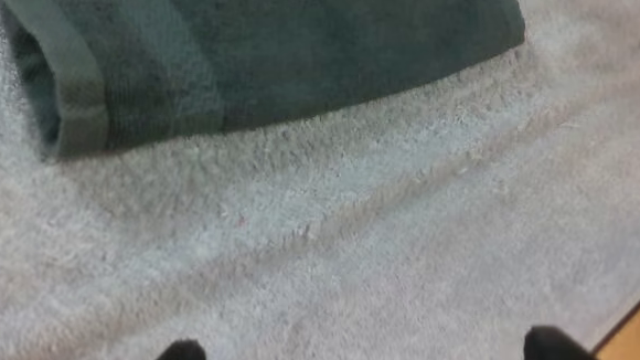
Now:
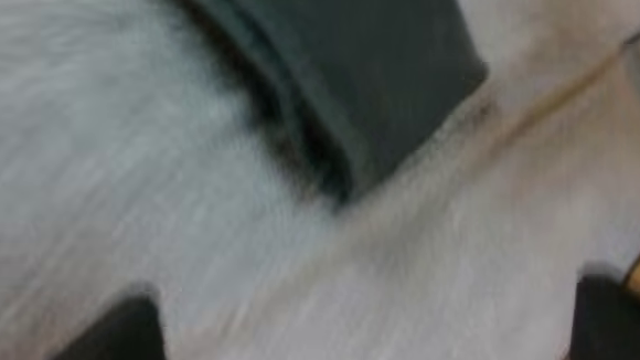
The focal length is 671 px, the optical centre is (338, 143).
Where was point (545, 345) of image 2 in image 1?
[573, 243]
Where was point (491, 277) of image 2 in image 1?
[518, 179]
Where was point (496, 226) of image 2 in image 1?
[523, 136]
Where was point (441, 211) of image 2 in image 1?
[470, 119]
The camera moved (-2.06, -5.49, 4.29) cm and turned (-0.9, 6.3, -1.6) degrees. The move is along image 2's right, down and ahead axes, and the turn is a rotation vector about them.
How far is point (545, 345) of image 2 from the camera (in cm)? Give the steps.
In image 1: (573, 243)
Lens distortion: small
With the camera's turn undone = (573, 243) rotated by (0.9, -6.3, 1.6) degrees = (490, 235)
Disparity in y = 235 - 345 = -110 px
Pixels from centre = 235 - 143 = 92 px
Depth = (focal length · move down - pixels from centre · move ahead) / disparity = (671 · (-5.49) - 92 · 4.29) / (-110) = (-3683.79 - 394.68) / (-110) = -4078.47 / (-110) = 37.1 cm
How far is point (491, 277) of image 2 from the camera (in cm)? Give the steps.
In image 1: (518, 179)
Lens distortion: small
With the camera's turn undone = (518, 179) rotated by (0.9, -6.3, 1.6) degrees = (440, 172)
Disparity in y = 172 - 277 = -105 px
Pixels from centre = 172 - 143 = 29 px
Depth = (focal length · move down - pixels from centre · move ahead) / disparity = (671 · (-5.49) - 29 · 4.29) / (-105) = (-3683.79 - 124.41) / (-105) = -3808.2 / (-105) = 36.3 cm
